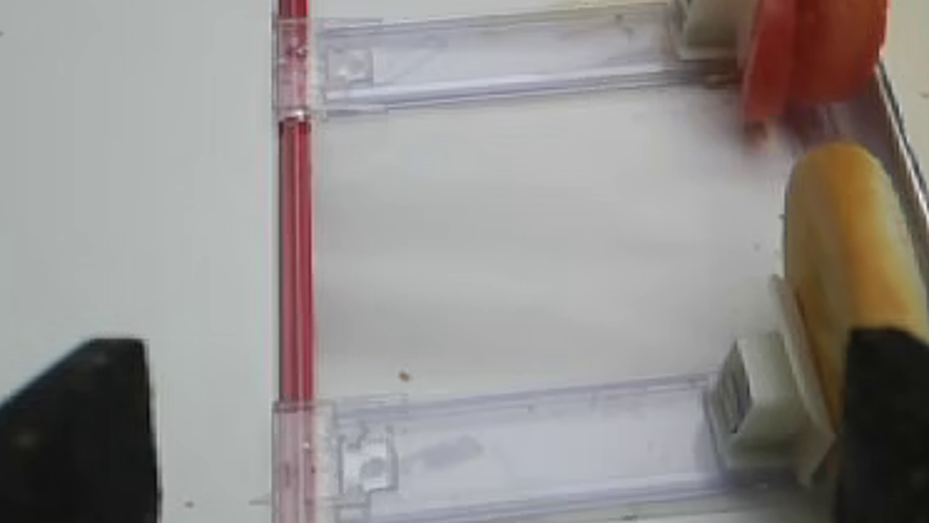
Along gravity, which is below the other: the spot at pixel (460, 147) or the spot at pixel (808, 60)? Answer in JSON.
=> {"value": "spot at pixel (460, 147)"}
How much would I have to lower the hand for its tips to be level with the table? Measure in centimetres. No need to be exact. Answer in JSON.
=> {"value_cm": 21}
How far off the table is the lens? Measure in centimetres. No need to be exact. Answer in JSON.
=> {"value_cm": 33}
